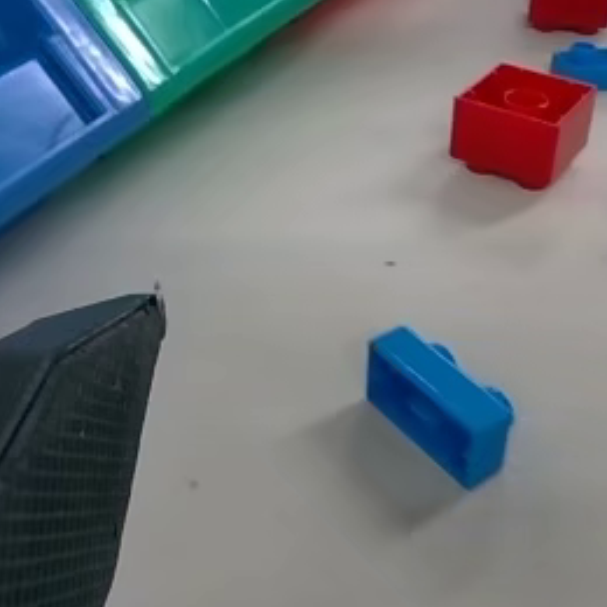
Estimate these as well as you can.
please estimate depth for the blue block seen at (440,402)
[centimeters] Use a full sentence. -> From where the picture was taken, the blue block seen at (440,402) is about 17.1 centimeters away.
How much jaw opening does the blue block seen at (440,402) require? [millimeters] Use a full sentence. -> The breadth of the blue block seen at (440,402) is about 18 millimeters.
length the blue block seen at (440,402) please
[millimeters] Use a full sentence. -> Tip to tip, the blue block seen at (440,402) measures about 35 millimeters.
